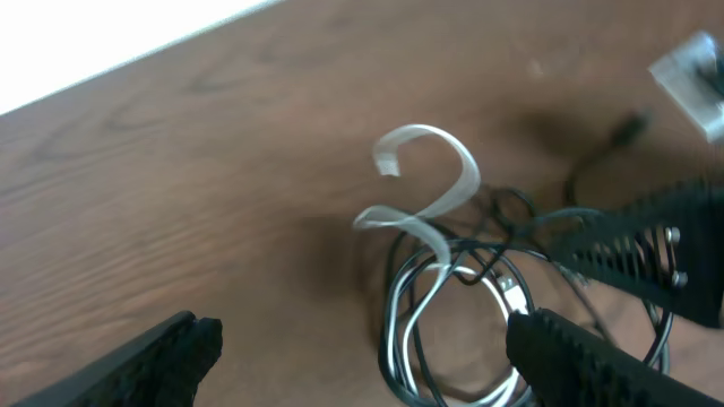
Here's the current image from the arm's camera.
Looking at this photo, what's the depth of the spot at (376, 141)?
A: 15.3 inches B: 9.5 inches
A

Quick one: depth of the spot at (169, 18)?
A: 11.7 inches B: 18.6 inches C: 7.3 inches D: 4.6 inches
B

From the spot at (376, 141), how far is the spot at (514, 121)?
A: 9.4 inches B: 5.8 inches C: 15.5 inches
B

Estimate depth: the spot at (514, 121).
A: 15.1 inches B: 8.7 inches
A

